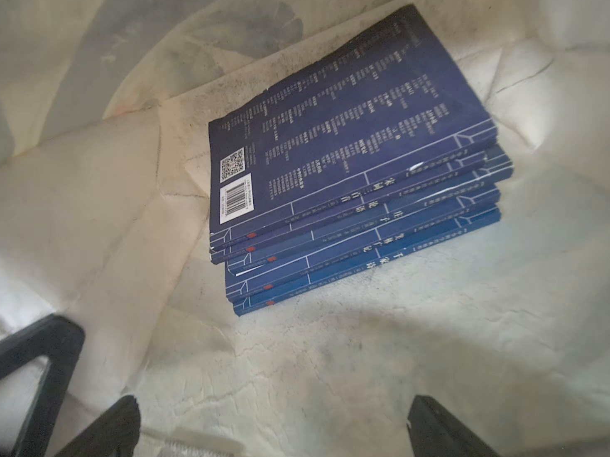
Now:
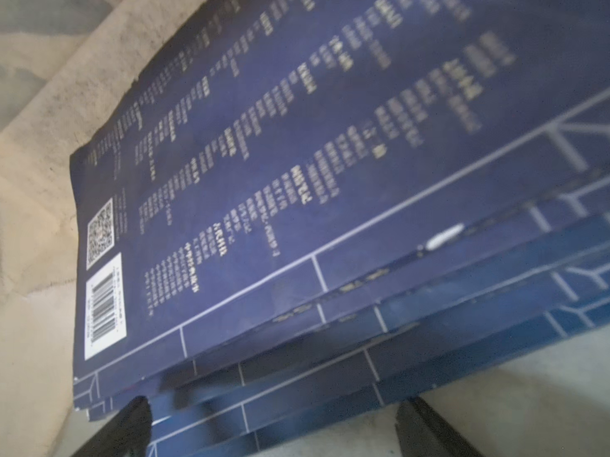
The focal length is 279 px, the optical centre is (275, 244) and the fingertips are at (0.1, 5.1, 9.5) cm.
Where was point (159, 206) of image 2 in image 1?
[280, 152]
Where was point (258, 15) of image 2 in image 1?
[349, 75]
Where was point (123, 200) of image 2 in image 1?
[252, 148]
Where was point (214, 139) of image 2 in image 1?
[319, 125]
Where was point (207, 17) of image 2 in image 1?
[318, 68]
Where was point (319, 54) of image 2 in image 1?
[377, 98]
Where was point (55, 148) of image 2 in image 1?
[201, 113]
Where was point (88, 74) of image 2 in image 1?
[244, 77]
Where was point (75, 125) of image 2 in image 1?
[221, 102]
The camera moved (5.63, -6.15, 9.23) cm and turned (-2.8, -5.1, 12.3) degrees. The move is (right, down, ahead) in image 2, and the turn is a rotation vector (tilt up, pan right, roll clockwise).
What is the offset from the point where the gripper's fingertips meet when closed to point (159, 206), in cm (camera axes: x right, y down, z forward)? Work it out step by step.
Same point in image 1: (280, 152)
Lens distortion: small
With the camera's turn undone = (280, 152) rotated by (2.8, 5.1, -12.3) degrees = (283, 135)
Shift in x = 283 - 159 = 124 px
Pixels from centre = 283 - 275 = 8 px
Depth = (focal length * move right - pixels from centre * move ahead) / shift = (279 * 5.63 - 8 * 9.23) / 124 = (1570.77 - 73.84) / 124 = 1496.93 / 124 = 12.1 cm
Right of the camera ~ -5.0 cm
Down from the camera ~ -1.5 cm
Offset = (right, down, depth) - fingertips = (-5.0, -1.5, 12.1) - (0.1, 5.1, 9.5) = (-5.1, -6.6, 2.6) cm
Would closing now pinch that exact spot? no
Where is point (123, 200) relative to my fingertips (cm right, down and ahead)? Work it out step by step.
Same point in image 1: (252, 148)
Lens distortion: small
With the camera's turn undone = (252, 148) rotated by (2.8, 5.1, -12.3) degrees = (255, 138)
Shift in x = 255 - 123 = 132 px
Pixels from centre = 255 - 275 = -20 px
Depth = (focal length * move right - pixels from centre * move ahead) / shift = (279 * 5.63 - (-20) * 9.23) / 132 = (1570.77 - (-184.6)) / 132 = 1755.37 / 132 = 13.3 cm
Right of the camera = (x - centre x) * depth / focal length = (123 - 275) * 13.3 / 279 = -7.2 cm
Down from the camera = (y - centre y) * depth / focal length = (200 - 244) * 13.3 / 279 = -2.1 cm
Offset = (right, down, depth) - fingertips = (-7.2, -2.1, 13.3) - (0.1, 5.1, 9.5) = (-7.3, -7.2, 3.8) cm
Would closing now pinch that exact spot? no
